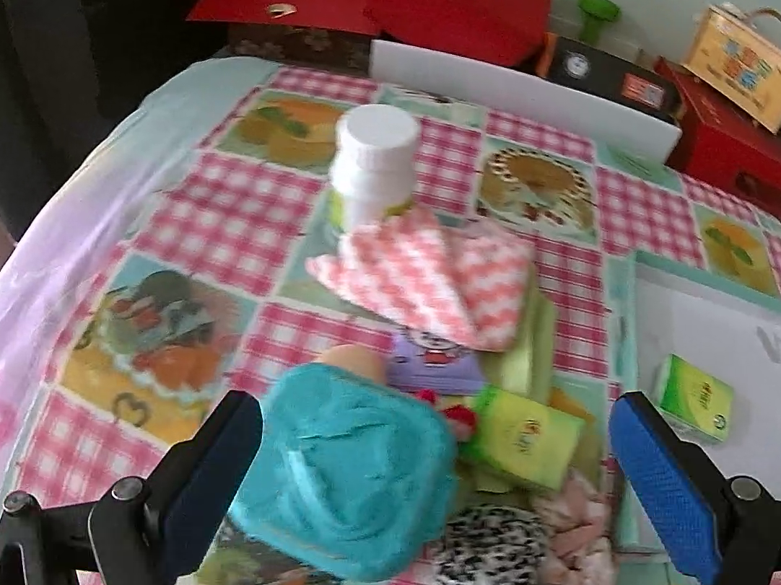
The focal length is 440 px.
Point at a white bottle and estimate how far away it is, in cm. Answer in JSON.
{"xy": [373, 166], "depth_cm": 26.1}
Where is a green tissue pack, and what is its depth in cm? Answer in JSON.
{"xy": [525, 437], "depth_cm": 22.5}
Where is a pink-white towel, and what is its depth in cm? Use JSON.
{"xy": [434, 275], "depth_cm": 27.0}
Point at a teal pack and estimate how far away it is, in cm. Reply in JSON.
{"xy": [348, 484], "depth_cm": 14.9}
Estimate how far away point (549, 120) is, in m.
0.51
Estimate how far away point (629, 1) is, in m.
0.62
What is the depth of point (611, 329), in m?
0.32
